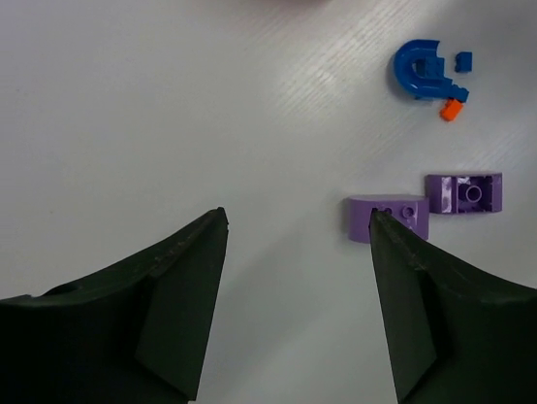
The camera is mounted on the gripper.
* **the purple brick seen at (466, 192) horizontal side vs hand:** Right.
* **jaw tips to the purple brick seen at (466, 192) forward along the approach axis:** 97 millimeters.
